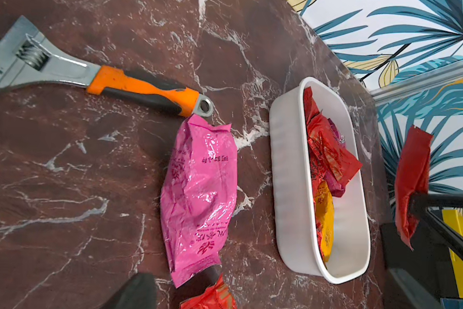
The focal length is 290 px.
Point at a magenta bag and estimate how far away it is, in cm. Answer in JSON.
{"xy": [199, 192], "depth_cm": 24.3}
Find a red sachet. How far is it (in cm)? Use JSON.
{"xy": [413, 164], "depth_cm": 28.1}
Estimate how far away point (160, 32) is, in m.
0.298
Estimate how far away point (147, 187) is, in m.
0.248
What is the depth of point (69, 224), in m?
0.197
